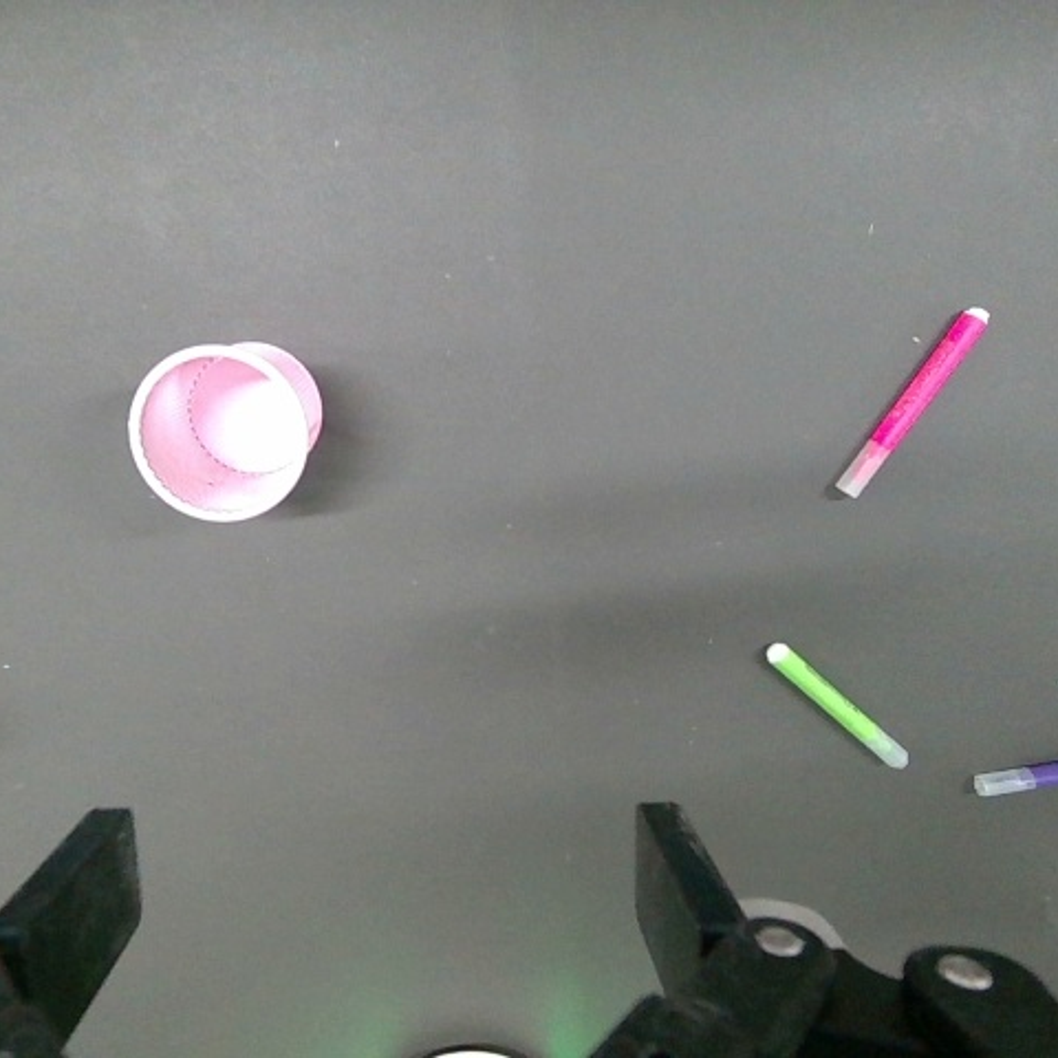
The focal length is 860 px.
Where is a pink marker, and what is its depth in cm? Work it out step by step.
Location: (962, 336)
Opposite edges: (845, 491), (984, 308)
Apparent size = √((984 - 845)² + (491 - 308)²) = 230 px
Real size ≈ 13.4 cm
Distance = focal length × real size / apparent size = 860 × 13.4 / 230 = 50.1 cm
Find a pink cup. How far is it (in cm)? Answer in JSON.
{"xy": [223, 419], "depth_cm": 52.0}
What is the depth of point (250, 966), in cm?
64.0
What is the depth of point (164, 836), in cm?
60.7
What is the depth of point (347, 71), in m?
0.475
